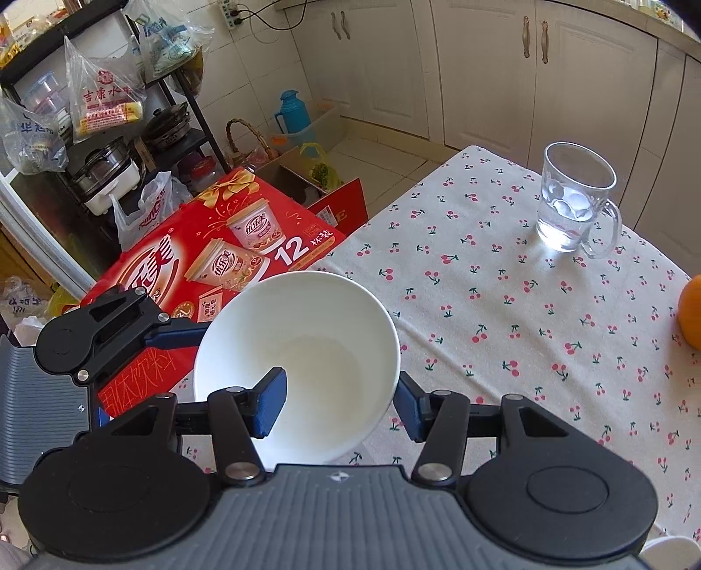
How much is the distance from point 527,305 to point 337,221 in cm? Leave out the unit. -> 60.8
need distance point 274,266 to point 585,315
Report lengths in cm. Leave out the unit. -> 35.3
distance camera point 585,315
Report lengths in cm. Leave out the unit. -> 24.5
Estimate, in the real 3D scene, the distance from point 274,151 to point 164,225. Report lengths in cm. Leave out the unit. -> 105.0
I need to know which of point 274,151 and point 337,221 is farther from the camera. -> point 274,151
Is point 537,370 set back farther from the camera than point 274,266? -> nope
camera to point 527,305 distance pls
Report lengths in cm. Leave out the unit. -> 26.7
